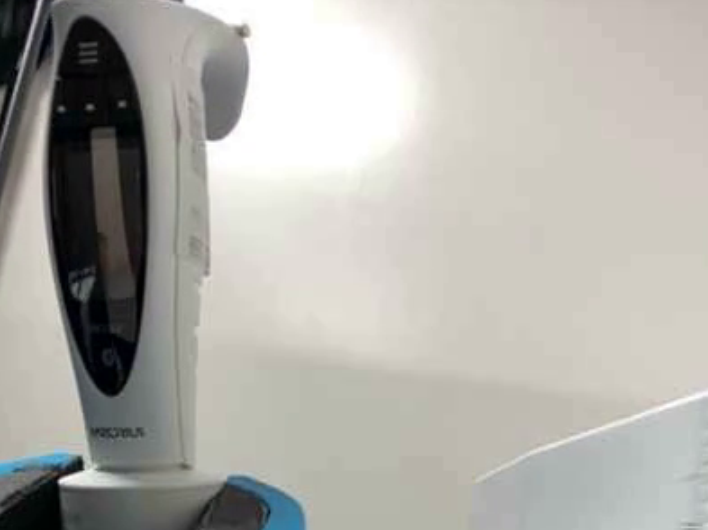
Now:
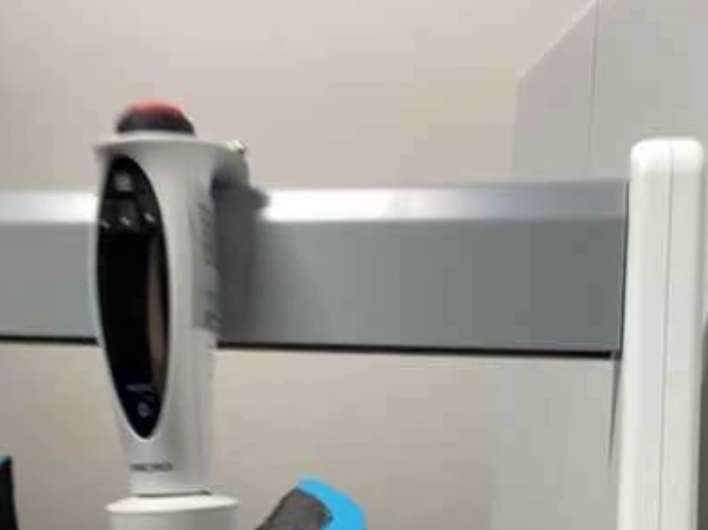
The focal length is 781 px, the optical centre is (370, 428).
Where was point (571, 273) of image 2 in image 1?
out of view
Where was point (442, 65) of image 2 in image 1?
[419, 441]
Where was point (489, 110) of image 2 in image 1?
[453, 480]
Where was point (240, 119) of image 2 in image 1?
[251, 456]
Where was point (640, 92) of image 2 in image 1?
[551, 526]
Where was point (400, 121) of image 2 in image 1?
[382, 477]
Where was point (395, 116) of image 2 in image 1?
[378, 472]
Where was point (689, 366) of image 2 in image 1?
out of view
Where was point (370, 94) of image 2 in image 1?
[360, 453]
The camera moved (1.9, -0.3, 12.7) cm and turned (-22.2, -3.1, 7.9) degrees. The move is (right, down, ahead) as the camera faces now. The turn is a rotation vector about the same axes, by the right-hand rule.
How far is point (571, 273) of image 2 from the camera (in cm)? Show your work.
In image 1: out of view, so can't triangulate
Depth ≈ 22.8 cm
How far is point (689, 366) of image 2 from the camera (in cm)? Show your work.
In image 1: out of view, so can't triangulate
Depth ≈ 21.3 cm
